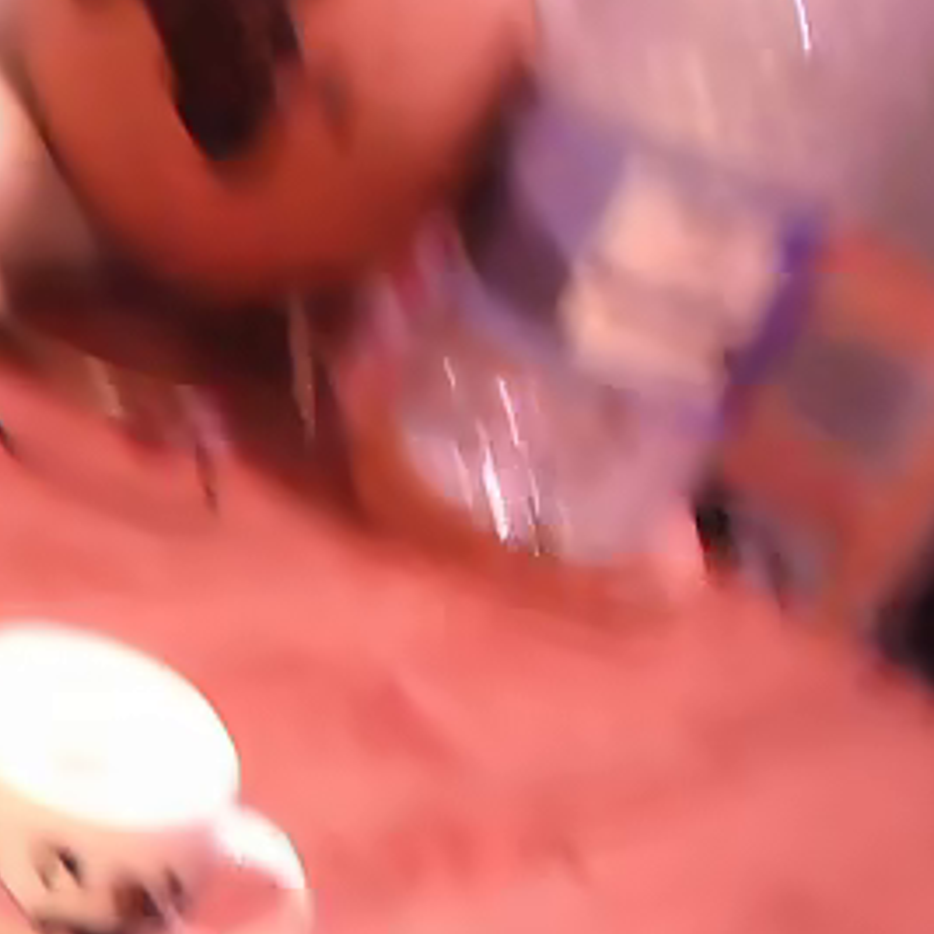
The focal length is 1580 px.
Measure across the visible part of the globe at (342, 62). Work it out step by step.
Real size ~ 23.7 cm
Edges: (26, 62), (526, 62)
Size in the image = 526 - 26 = 500 px
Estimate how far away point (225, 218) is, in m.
0.728
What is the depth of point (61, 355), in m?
0.811
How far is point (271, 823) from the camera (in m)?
0.510
